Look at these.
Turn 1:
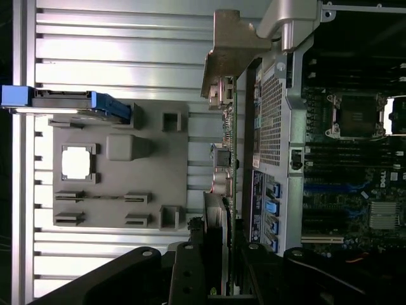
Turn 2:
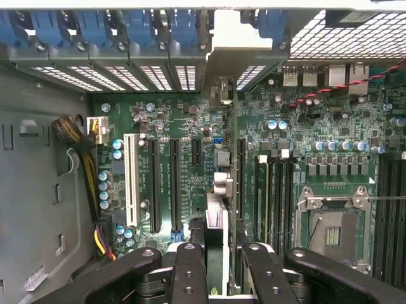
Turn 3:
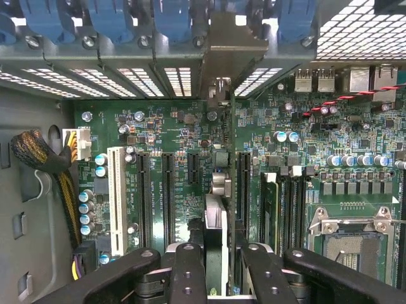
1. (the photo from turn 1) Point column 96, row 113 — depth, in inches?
10.7 inches
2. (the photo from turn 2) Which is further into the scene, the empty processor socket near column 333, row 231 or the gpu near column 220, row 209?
the empty processor socket
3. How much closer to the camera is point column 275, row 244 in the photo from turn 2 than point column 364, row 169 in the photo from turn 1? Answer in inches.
6.0 inches
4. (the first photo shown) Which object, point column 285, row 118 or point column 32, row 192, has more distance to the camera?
point column 32, row 192
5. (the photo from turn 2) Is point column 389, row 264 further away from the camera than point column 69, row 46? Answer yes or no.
yes
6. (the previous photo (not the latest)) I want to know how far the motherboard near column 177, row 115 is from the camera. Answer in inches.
9.3 inches
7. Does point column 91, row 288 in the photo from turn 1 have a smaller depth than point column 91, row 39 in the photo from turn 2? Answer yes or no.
yes
